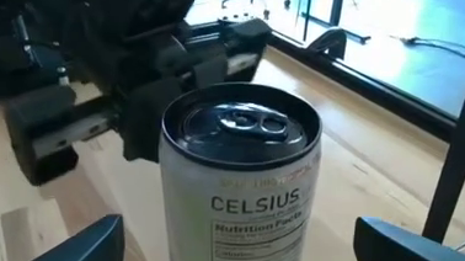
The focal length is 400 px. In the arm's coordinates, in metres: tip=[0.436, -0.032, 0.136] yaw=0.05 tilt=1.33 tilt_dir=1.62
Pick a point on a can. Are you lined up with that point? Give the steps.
Can: at (238, 250)
Going straight down, the gripper lands: below the image
Offset right in the image ≈ -0.002 m
Offset up in the image ≈ 0.021 m
Image right, in the arm's axes = (cos(yaw), sin(yaw)) = (cos(0.05), sin(0.05)) = (0.999, 0.050)
Image up, in the arm's axes = (-sin(yaw), cos(yaw)) = (-0.050, 0.999)
Move = offset right × image right + offset up × image up = -0.002 × (0.999, 0.050) + 0.021 × (-0.050, 0.999) = (-0.003, 0.021) m
Goal = tip + move = (0.436, -0.032) + (-0.003, 0.021) = (0.433, -0.011) m
Length of the move = √((-0.003)² + 0.021²) = 0.021 m
Lined up (within 0.02 m)? 0.021 ≥ 0.02, so no
